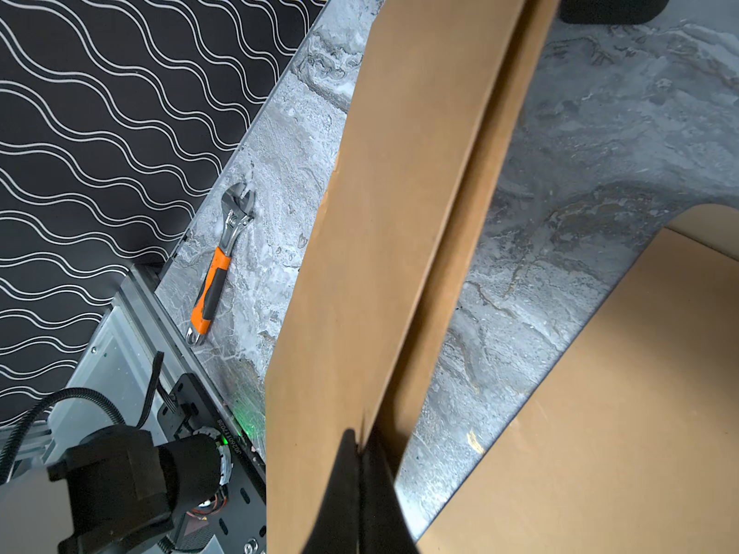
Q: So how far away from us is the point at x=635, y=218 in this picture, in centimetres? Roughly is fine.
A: 24 centimetres
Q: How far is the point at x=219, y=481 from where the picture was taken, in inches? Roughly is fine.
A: 12 inches
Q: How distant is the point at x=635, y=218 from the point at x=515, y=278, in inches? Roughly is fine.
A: 4 inches
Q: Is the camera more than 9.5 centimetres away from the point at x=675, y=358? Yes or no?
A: yes
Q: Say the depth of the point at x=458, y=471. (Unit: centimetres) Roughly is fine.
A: 25 centimetres
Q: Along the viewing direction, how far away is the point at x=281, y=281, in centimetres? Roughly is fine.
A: 36 centimetres
